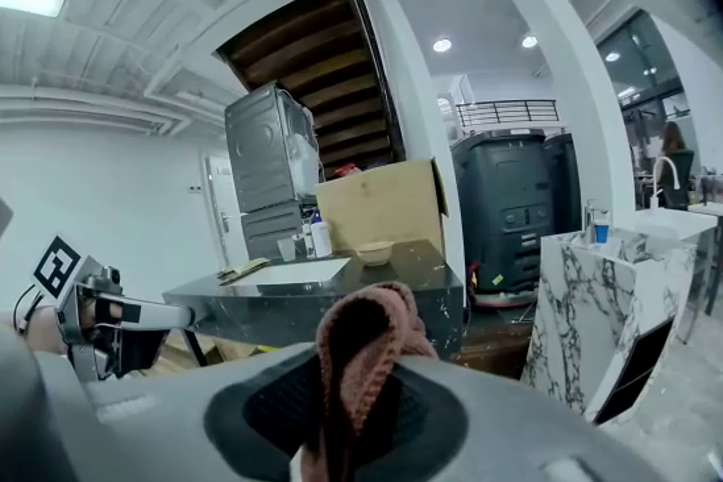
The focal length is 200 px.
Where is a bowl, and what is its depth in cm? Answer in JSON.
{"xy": [374, 253], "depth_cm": 53.9}
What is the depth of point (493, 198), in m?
0.914
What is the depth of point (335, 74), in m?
1.573
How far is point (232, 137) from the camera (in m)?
1.247
